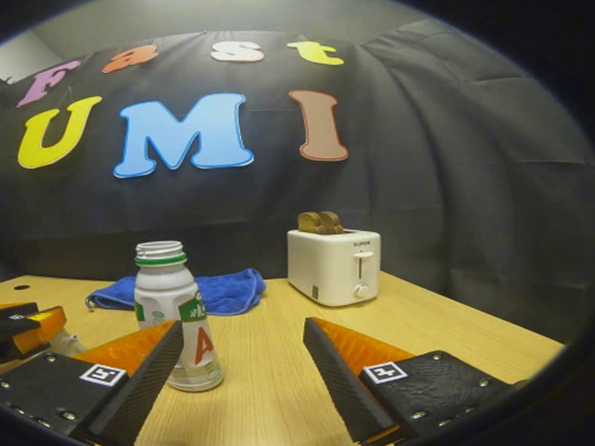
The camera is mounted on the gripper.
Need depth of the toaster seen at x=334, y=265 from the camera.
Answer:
About 17 in from the camera.
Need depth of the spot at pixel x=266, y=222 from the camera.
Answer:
About 23 in from the camera.
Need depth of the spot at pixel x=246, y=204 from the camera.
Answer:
About 23 in from the camera.
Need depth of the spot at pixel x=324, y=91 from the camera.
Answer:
About 25 in from the camera.
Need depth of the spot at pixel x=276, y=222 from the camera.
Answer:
About 24 in from the camera.
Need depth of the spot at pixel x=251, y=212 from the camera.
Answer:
About 23 in from the camera.
